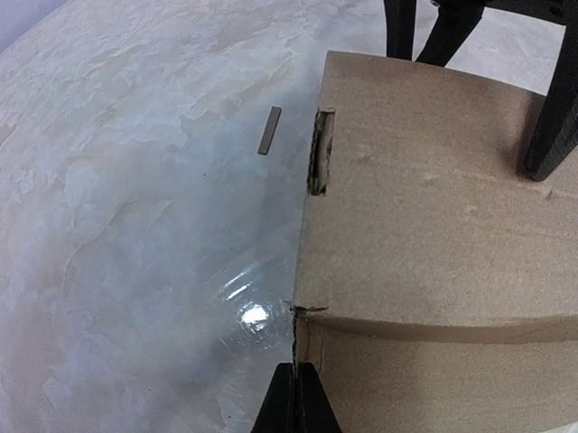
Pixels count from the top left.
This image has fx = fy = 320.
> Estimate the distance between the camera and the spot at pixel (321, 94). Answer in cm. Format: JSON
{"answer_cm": 10.1}
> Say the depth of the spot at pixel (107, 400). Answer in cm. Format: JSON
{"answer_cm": 11.2}
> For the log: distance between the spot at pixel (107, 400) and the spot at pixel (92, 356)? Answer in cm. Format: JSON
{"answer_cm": 2.2}
